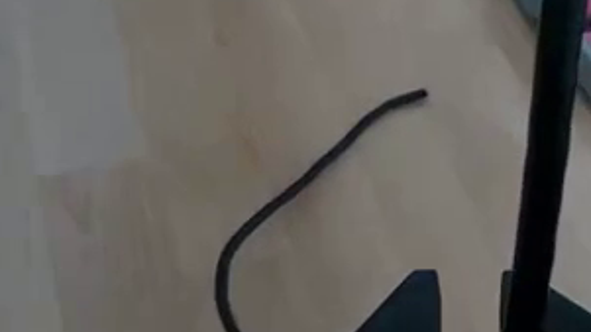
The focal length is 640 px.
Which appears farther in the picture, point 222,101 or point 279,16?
point 279,16

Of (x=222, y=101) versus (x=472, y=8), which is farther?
(x=472, y=8)

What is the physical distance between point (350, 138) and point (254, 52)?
6.7 centimetres

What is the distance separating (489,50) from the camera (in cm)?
35.1

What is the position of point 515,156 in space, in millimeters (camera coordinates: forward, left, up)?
(311, -112, 5)

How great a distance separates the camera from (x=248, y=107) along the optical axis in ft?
1.002

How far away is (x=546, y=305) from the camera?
0.081m

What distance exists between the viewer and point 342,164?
0.294 meters

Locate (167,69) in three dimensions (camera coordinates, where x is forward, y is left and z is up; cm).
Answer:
(31.1, 5.7, 4.4)

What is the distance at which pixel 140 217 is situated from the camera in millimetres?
268

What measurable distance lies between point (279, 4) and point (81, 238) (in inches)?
6.28

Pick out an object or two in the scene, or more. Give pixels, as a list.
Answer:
- thin black cable [550,85]

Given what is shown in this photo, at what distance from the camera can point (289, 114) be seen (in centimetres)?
30.6

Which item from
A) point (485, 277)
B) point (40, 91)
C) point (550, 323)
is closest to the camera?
point (550, 323)

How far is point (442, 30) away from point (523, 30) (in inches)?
2.10

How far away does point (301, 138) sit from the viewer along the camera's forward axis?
0.983 feet

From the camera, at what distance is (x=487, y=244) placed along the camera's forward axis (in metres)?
0.280

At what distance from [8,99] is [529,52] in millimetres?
264
